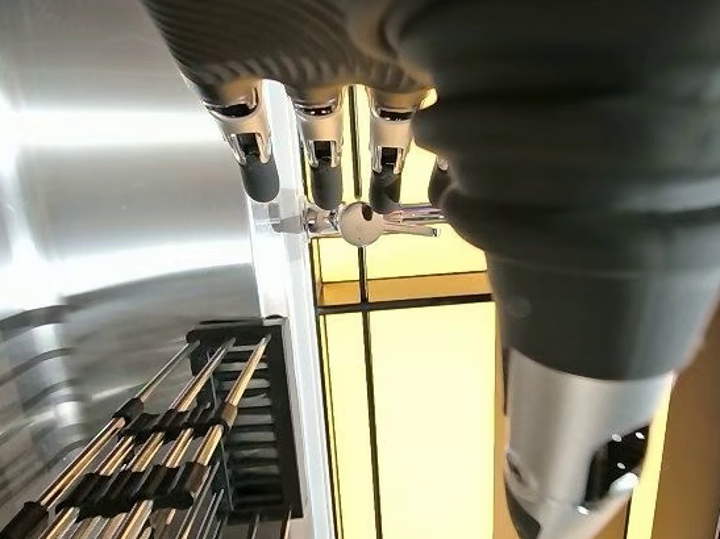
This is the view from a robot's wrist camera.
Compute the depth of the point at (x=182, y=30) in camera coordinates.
The point at (x=182, y=30) sits about 8.3 cm away.

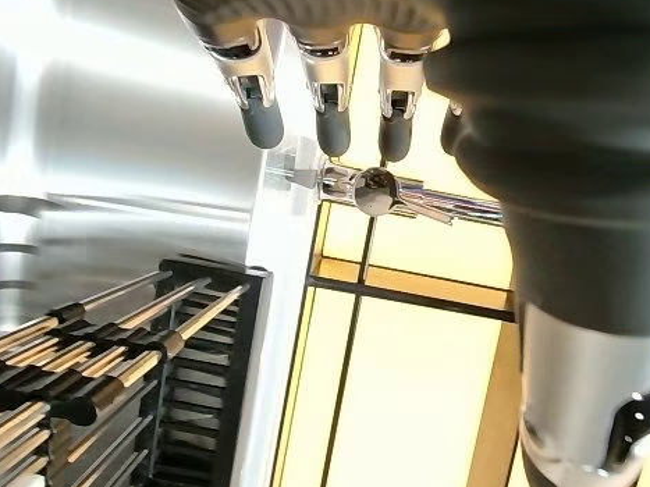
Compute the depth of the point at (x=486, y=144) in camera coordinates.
The point at (x=486, y=144) sits about 6.0 cm away.

